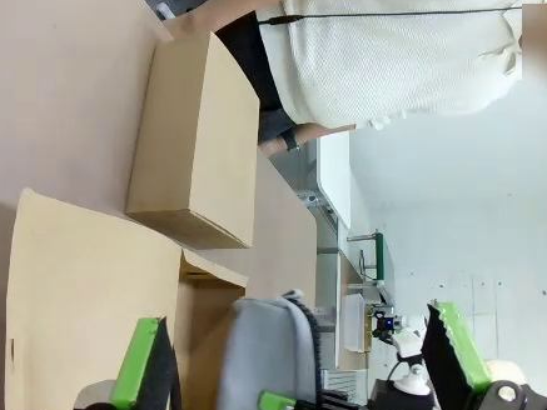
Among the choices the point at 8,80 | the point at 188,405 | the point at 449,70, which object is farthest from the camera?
the point at 449,70

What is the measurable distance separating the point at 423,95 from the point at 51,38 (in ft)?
2.470

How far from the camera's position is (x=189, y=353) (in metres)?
0.615

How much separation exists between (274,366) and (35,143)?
0.358 meters

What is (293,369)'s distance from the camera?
0.479 metres

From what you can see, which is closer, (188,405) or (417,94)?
(188,405)

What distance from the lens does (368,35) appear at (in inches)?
34.58

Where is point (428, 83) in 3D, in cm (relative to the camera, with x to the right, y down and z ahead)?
(33.2, -26.1, 91.1)

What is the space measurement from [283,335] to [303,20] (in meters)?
0.676

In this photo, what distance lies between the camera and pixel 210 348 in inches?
24.11

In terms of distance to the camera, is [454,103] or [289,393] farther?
[454,103]

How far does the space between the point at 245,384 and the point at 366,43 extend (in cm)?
70.9

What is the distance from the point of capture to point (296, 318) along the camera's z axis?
1.585 feet

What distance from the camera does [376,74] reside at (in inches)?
36.15

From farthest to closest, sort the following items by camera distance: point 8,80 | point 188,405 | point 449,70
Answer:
point 449,70, point 188,405, point 8,80

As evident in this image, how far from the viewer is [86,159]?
0.532 m

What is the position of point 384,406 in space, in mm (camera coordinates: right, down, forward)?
(121, 218, 449)

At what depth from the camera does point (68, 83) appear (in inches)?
19.68

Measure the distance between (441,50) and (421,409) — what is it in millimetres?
707

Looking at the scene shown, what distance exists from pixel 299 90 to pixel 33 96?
660 mm

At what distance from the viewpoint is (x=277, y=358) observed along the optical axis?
1.581ft

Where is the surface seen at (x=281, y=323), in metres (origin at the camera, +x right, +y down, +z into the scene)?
(0.008, 0.130, 0.489)
